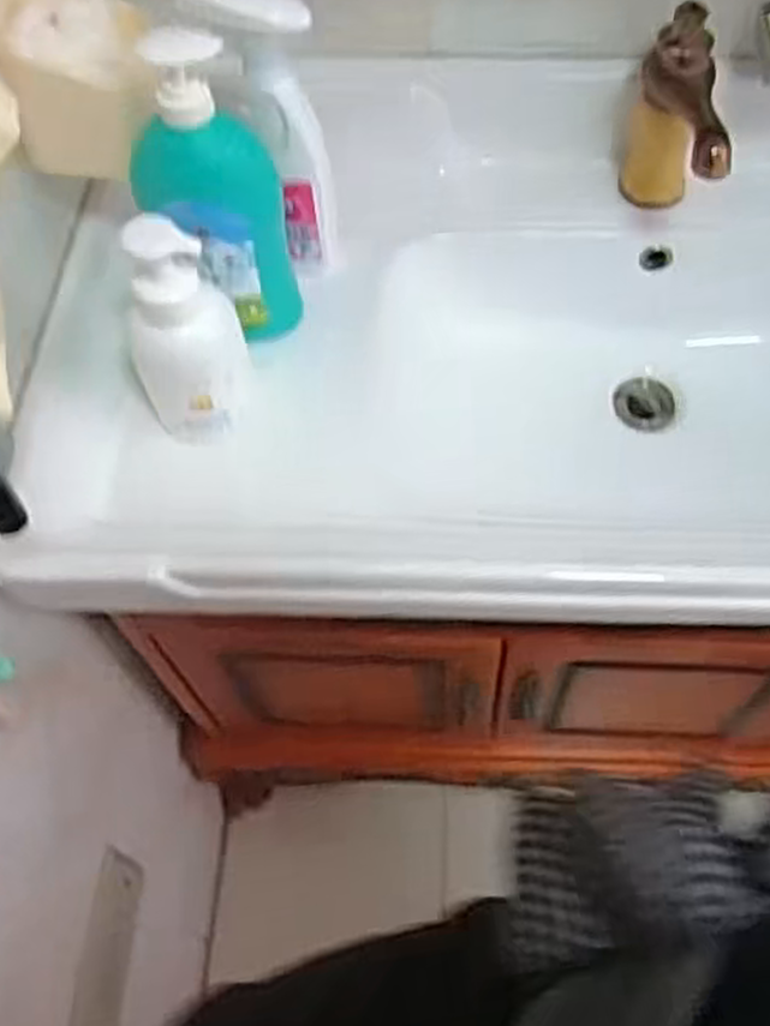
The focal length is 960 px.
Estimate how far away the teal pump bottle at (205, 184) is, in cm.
72.4
